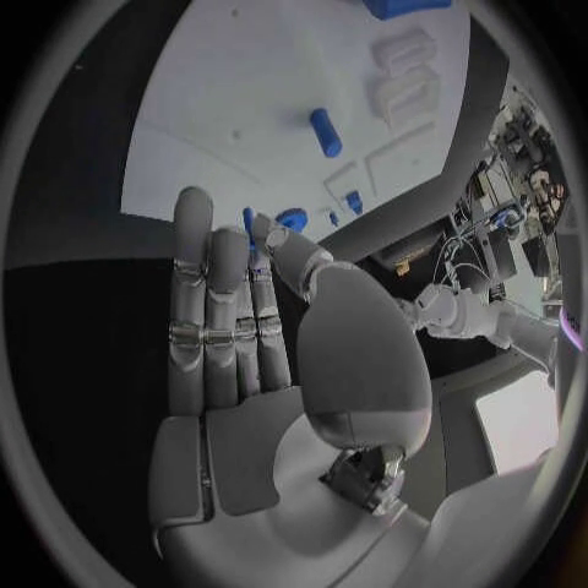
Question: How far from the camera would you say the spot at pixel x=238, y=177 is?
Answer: Roughly 0.163 metres

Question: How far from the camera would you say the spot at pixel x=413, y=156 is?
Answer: Roughly 0.183 metres

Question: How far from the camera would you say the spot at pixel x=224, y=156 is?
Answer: Roughly 0.133 metres

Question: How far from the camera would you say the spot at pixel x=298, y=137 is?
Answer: Roughly 0.142 metres

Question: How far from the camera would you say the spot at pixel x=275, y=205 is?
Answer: Roughly 0.235 metres

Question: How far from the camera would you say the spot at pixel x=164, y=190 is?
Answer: Roughly 0.131 metres

